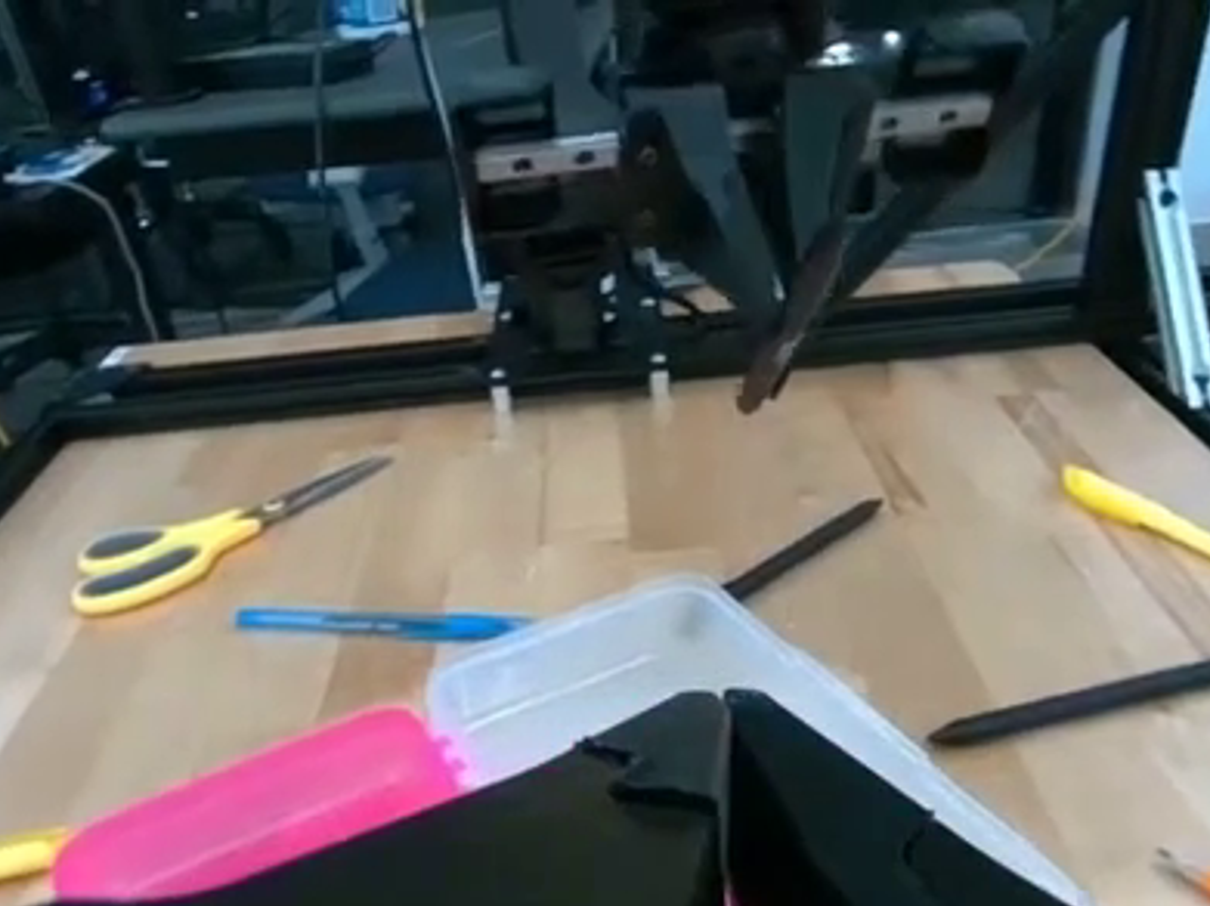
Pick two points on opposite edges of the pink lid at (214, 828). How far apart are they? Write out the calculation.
True size: about 13.6 cm
Edges: (58, 887), (440, 743)
Size in pixels = sqrt((440 - 58)^2 + (887 - 743)^2) = 408 px
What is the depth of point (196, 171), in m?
1.001
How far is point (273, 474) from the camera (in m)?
0.627
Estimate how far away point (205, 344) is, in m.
0.790
